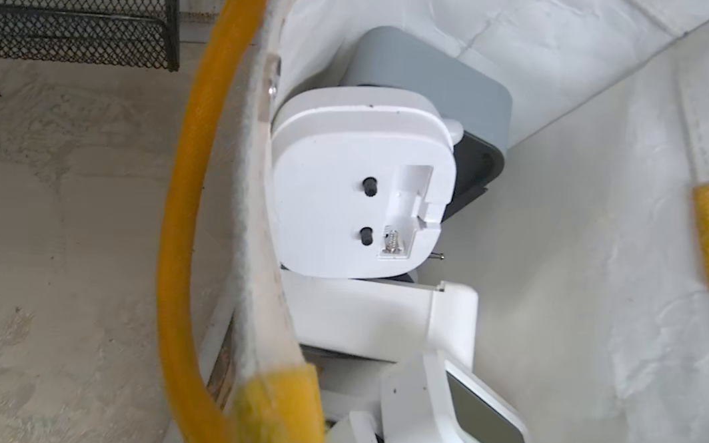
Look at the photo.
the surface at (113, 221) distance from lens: 32.0 cm
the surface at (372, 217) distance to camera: 16.2 cm
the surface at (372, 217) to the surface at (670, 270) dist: 11.4 cm
